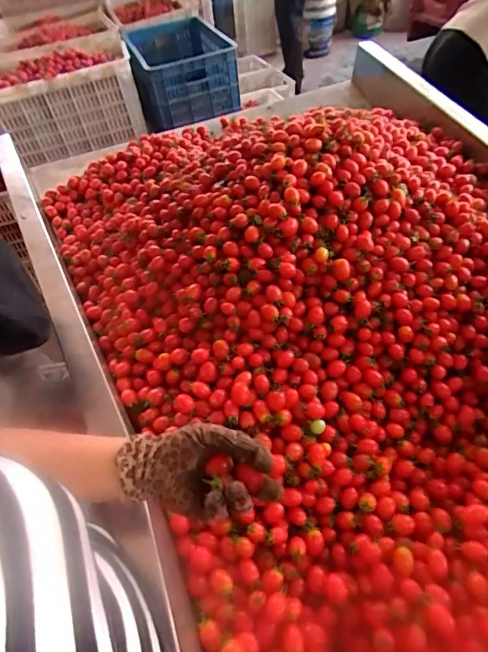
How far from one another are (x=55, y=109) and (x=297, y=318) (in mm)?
1250

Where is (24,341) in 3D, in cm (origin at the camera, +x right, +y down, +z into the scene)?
(-28.4, 2.0, 53.9)

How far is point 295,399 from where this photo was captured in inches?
23.29

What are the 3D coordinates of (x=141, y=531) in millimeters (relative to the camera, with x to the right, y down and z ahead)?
(-115, 230, 466)

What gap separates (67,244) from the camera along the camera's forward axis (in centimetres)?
92.6

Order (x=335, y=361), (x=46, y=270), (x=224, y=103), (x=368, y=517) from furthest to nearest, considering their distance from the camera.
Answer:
(x=224, y=103), (x=46, y=270), (x=335, y=361), (x=368, y=517)

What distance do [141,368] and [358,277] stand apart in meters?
0.384

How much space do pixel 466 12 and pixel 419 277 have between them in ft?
3.927

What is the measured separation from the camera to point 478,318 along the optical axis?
665mm

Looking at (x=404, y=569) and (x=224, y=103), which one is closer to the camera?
(x=404, y=569)

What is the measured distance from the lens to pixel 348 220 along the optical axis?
69.7cm

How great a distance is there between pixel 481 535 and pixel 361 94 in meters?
1.227

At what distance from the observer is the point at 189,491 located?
391mm

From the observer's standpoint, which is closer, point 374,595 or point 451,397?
point 374,595

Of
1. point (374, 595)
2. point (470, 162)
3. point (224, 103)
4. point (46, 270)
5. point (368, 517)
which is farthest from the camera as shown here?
point (224, 103)

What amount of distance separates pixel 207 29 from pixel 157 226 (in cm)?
124.9

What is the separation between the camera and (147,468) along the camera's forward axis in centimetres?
39.8

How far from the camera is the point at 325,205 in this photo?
69.9 cm

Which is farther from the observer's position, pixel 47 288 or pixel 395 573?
pixel 47 288

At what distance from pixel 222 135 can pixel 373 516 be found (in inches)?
40.51

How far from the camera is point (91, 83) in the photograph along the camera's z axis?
1.397 metres

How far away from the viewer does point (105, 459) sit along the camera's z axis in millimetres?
404

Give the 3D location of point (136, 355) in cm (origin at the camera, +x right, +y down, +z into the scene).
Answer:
(-17.5, 4.8, 67.9)
